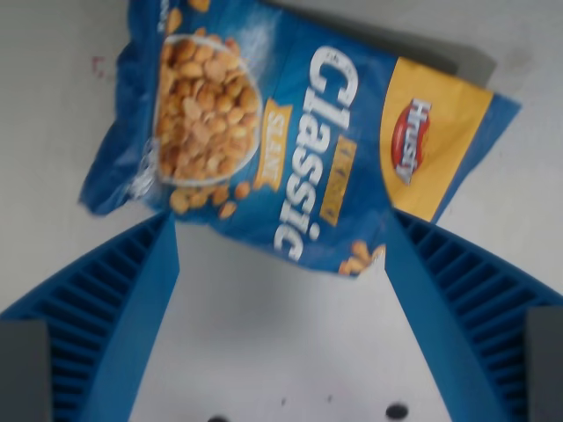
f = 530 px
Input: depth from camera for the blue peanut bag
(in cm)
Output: It's about 31.6 centimetres away.
